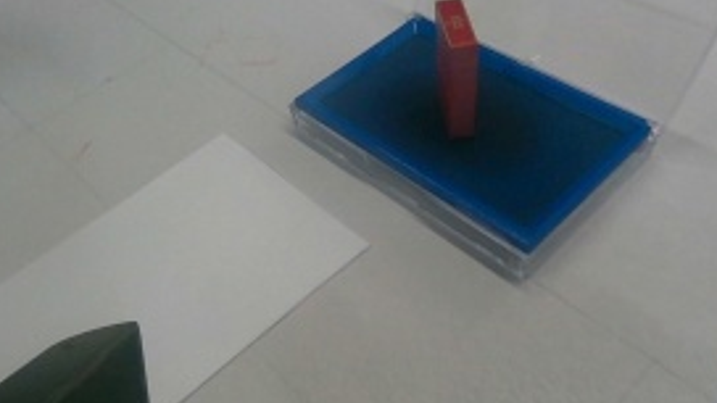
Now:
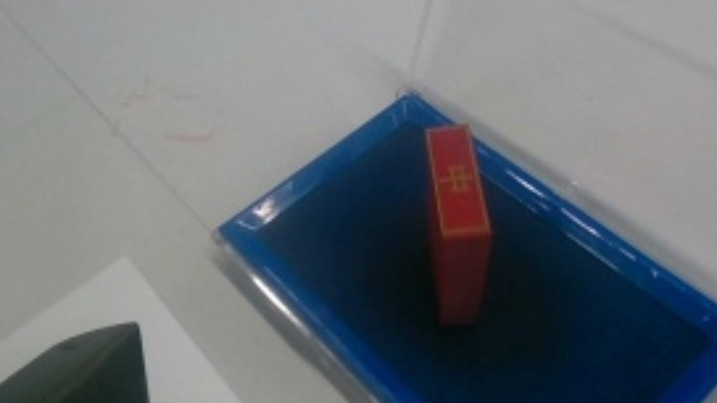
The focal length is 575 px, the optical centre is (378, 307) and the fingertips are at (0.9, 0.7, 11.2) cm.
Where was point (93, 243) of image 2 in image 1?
[198, 128]
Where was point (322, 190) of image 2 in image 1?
[363, 76]
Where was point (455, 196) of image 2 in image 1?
[456, 30]
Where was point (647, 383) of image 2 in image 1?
[583, 156]
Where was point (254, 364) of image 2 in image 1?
[323, 184]
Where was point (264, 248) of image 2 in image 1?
[326, 109]
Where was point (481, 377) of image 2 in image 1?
[478, 162]
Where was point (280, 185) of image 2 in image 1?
[333, 73]
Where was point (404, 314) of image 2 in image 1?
[425, 135]
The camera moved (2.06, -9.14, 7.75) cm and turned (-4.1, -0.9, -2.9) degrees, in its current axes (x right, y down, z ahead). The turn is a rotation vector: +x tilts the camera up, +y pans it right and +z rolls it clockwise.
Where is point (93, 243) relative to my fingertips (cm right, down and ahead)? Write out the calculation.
Match in image 1: (198, 128)
Lens distortion: small
Without the rotation = (198, 128) rotated by (4.1, 0.9, 2.9) degrees = (214, 74)
Shift in y = 74 − 243 = -169 px
Pixels from centre = 74 − 307 = -233 px
Depth = (focal length × move down − pixels from centre × move ahead) ÷ shift = (575 × (-9.14) − (-233) × 7.75) ÷ (-169) = (-5255.5 − (-1805.75)) ÷ (-169) = -3449.75 ÷ (-169) = 20.4 cm
Right of the camera = (x − centre x) × depth ÷ focal length = (93 − 378) × 20.4 ÷ 575 = -10.1 cm
Down from the camera = (y − centre y) × depth ÷ focal length = (243 − 307) × 20.4 ÷ 575 = -2.3 cm
Offset = (right, down, depth) − fingertips = (-10.1, -2.3, 20.4) − (0.9, 0.7, 11.2) = (-11.0, -3.0, 9.2) cm
Between the fingers? no
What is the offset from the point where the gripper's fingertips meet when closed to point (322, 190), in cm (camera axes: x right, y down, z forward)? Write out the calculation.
Match in image 1: (363, 76)
Lens distortion: small
Without the rotation = (363, 76) rotated by (4.1, 0.9, 2.9) degrees = (385, 27)
Shift in y = 27 − 190 = -163 px
Pixels from centre = 27 − 307 = -280 px
Depth = (focal length × move down − pixels from centre × move ahead) ÷ shift = (575 × (-9.14) − (-280) × 7.75) ÷ (-163) = (-5255.5 − (-2170)) ÷ (-163) = -3085.5 ÷ (-163) = 18.9 cm
Right of the camera = (x − centre x) × depth ÷ focal length = (322 − 378) × 18.9 ÷ 575 = -1.8 cm
Down from the camera = (y − centre y) × depth ÷ focal length = (190 − 307) × 18.9 ÷ 575 = -3.8 cm
Offset = (right, down, depth) − fingertips = (-1.8, -3.8, 18.9) − (0.9, 0.7, 11.2) = (-2.7, -4.5, 7.7) cm
Between the fingers? no
